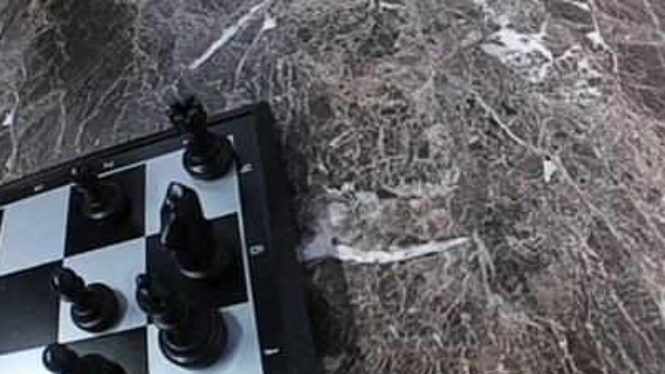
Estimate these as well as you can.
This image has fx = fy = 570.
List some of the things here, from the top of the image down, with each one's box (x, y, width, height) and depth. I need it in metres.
- black chess piece: [169, 96, 66, 84], 0.180 m
- black chess piece: [71, 164, 61, 61], 0.180 m
- black chess piece: [159, 182, 76, 101], 0.157 m
- black chess piece: [51, 268, 71, 65], 0.158 m
- black chess piece: [136, 275, 92, 94], 0.144 m

